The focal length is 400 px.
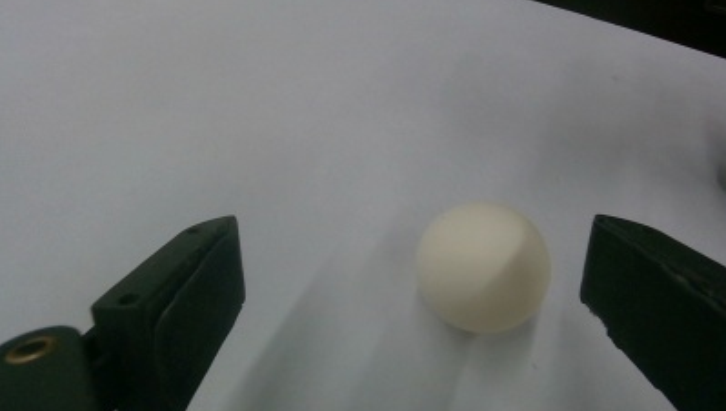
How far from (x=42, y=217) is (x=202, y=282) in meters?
0.11

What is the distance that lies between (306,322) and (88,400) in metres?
0.08

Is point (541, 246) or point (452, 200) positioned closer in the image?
point (541, 246)

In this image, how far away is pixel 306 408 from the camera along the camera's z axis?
0.11 meters

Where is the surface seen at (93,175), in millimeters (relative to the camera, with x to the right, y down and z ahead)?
(-109, -12, 162)

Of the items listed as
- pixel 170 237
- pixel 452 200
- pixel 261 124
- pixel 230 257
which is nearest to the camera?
pixel 230 257

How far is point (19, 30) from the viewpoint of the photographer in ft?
0.74

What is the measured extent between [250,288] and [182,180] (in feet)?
0.20

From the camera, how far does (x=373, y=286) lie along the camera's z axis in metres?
0.14

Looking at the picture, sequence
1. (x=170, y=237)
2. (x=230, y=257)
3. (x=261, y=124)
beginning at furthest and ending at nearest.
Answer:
(x=261, y=124) → (x=170, y=237) → (x=230, y=257)

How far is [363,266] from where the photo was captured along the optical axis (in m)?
0.14

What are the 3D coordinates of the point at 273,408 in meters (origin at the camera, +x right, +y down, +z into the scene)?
(-0.025, 0.058, 0.112)

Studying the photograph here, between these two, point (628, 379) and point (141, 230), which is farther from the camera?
point (141, 230)

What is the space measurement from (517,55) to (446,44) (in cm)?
4.8

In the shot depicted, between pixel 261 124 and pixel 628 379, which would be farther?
pixel 261 124

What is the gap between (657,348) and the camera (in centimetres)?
7.2

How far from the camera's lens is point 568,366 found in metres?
0.13

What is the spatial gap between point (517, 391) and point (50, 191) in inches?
7.25

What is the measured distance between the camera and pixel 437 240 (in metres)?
0.11

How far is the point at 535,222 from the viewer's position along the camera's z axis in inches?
6.56

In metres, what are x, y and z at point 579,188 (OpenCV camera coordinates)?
(0.102, -0.008, 0.183)

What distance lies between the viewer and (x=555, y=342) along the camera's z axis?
5.22 inches

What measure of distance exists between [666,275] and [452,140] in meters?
0.14
